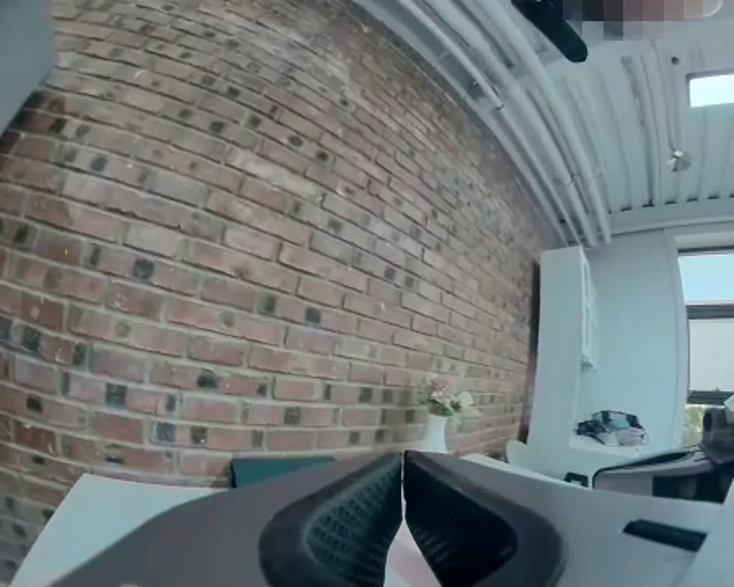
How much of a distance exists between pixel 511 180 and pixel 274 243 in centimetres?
161.6

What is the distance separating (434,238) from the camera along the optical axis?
2.942 ft

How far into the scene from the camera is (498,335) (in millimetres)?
1104

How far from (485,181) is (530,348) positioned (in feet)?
3.47

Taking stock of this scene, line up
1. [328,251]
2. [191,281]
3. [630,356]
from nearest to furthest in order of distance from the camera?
1. [191,281]
2. [328,251]
3. [630,356]

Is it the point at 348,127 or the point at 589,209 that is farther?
the point at 589,209

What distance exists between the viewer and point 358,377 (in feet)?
2.10

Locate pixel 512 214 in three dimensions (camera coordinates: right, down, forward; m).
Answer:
(0.898, -0.527, 1.389)

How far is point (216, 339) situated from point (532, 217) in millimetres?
2042

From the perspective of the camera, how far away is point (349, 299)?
0.66 metres

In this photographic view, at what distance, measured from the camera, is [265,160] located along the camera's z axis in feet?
1.89

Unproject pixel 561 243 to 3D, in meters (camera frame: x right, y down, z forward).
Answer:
(2.025, -0.598, 2.158)

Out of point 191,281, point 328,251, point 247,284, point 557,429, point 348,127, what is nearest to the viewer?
point 191,281

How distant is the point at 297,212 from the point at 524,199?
1690 mm

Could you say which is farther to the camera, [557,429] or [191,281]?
[557,429]

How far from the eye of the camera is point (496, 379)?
1.06 meters

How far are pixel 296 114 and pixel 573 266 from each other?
1.63 meters

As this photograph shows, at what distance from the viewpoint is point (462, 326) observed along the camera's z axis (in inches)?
36.69

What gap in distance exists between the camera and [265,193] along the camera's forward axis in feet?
1.87

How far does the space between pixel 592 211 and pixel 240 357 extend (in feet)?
9.42

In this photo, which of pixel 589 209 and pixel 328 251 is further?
pixel 589 209

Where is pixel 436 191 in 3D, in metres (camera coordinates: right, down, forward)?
(0.265, -0.412, 0.942)

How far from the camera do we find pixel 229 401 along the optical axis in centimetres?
46.2
